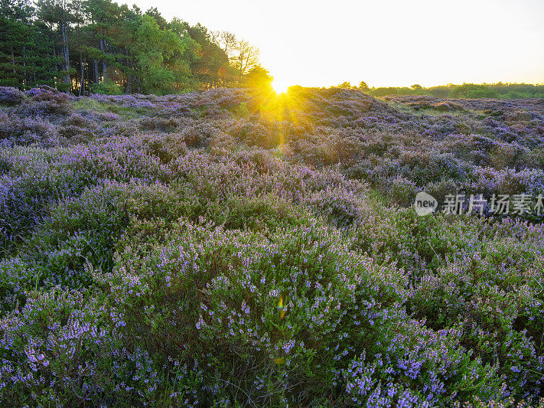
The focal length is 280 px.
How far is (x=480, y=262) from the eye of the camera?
271 cm

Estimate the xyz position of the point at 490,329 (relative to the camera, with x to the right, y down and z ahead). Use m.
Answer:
(1.79, 1.03, 2.22)

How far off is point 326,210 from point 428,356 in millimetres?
2492

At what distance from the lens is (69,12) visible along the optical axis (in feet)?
125

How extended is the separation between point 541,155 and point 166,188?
36.8 ft

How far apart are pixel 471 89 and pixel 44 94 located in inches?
2281

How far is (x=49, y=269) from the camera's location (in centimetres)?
270

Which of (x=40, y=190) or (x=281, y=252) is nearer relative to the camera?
(x=281, y=252)

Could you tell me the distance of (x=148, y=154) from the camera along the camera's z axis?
225 inches

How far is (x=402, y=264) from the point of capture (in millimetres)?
3080

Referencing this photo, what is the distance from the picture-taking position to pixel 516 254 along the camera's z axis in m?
3.04

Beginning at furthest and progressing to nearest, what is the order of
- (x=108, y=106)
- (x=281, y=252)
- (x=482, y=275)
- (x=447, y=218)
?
(x=108, y=106) → (x=447, y=218) → (x=482, y=275) → (x=281, y=252)

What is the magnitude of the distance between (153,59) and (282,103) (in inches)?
1130

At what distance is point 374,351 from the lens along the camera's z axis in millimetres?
1802

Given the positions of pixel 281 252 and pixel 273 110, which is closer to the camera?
pixel 281 252

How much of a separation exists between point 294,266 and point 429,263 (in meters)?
1.92

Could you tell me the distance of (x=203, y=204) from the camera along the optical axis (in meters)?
3.80

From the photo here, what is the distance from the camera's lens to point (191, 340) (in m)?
1.75

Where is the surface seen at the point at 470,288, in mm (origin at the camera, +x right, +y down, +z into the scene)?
(1836, 777, 2507)

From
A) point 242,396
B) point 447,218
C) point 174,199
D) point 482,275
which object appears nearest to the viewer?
point 242,396

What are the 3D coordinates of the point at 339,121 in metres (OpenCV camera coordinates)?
(3.61, -4.41, 14.71)

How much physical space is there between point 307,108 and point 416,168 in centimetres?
1163

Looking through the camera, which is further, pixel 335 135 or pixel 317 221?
pixel 335 135
